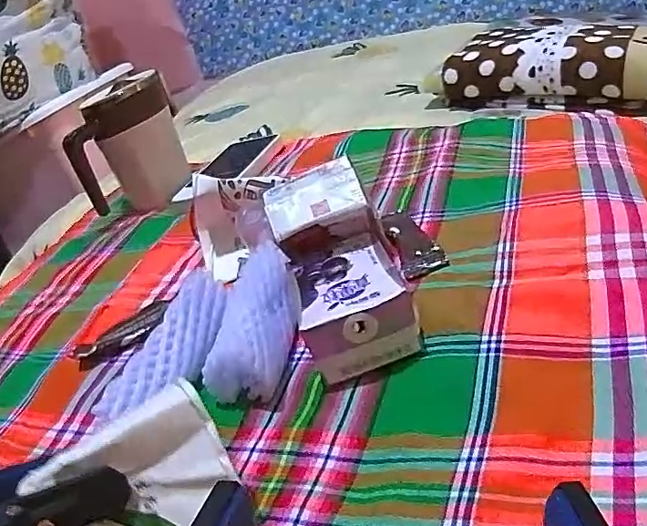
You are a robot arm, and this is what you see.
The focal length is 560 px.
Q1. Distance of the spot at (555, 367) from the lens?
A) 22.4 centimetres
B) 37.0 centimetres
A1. A)

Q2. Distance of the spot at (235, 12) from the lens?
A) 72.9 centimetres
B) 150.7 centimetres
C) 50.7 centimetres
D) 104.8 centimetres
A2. B)

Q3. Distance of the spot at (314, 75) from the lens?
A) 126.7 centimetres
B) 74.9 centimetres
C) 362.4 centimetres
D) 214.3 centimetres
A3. A)

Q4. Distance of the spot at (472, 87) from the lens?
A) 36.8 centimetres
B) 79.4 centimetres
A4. B)

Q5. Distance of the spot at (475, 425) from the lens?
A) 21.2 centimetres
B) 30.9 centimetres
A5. A)

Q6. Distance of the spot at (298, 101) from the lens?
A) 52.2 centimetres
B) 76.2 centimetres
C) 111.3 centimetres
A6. C)

